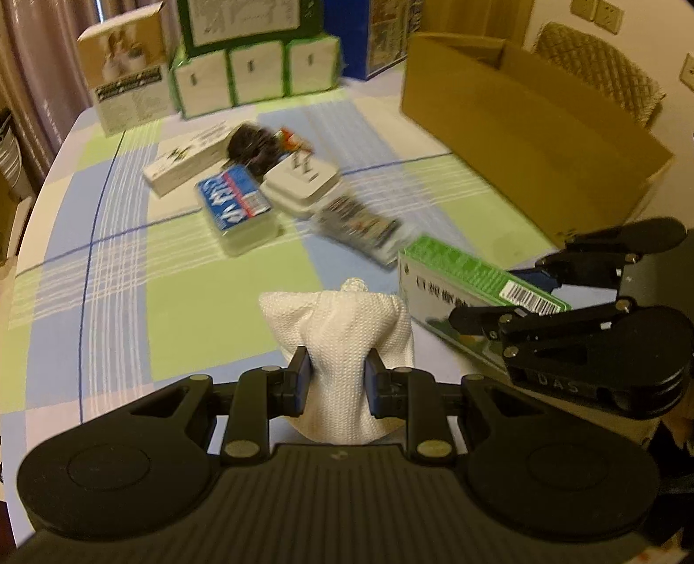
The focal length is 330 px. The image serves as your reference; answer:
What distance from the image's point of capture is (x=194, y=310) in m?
0.243

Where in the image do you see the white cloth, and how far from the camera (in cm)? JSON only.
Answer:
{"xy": [343, 339], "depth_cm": 14.4}

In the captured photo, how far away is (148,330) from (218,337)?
0.209 ft

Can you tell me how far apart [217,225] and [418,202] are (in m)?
0.198

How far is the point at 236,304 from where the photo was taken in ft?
0.818

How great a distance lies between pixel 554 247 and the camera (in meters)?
0.304

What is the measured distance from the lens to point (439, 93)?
0.350 m

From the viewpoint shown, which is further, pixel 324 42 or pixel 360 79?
pixel 360 79

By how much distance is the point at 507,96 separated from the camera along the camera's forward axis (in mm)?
267

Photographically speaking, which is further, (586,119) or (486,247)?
(586,119)

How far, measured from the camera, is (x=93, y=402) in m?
0.187

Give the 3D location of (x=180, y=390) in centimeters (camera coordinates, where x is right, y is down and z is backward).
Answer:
(-4.9, 3.2, -8.5)

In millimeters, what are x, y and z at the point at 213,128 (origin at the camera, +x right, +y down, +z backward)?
(-163, -187, -349)

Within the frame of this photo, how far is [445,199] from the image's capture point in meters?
0.333

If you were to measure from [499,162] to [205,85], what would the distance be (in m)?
0.406

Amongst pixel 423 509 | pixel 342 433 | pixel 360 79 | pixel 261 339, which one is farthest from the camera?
pixel 360 79

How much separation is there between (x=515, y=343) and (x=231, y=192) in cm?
25.5

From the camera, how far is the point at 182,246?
27.9 cm
